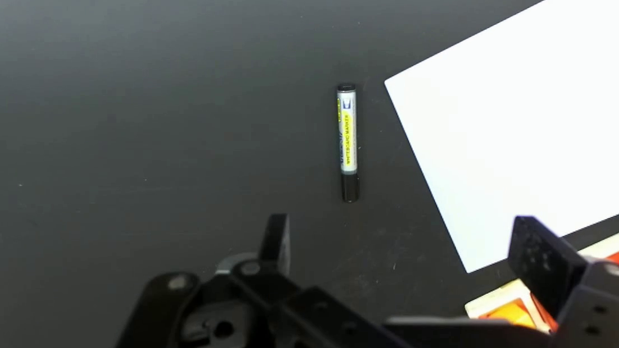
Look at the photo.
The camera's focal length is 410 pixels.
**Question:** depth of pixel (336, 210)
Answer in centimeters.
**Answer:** Approximately 47.2 centimeters.

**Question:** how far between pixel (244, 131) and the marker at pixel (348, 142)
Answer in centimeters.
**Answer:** Estimated: 11.1 centimeters.

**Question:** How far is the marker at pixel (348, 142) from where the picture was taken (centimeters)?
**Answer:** Approximately 42.2 centimeters.

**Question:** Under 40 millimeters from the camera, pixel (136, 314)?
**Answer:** no

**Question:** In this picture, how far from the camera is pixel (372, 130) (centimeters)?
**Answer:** 43.6 centimeters.

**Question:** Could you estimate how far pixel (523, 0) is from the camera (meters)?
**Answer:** The depth is 0.386 meters.

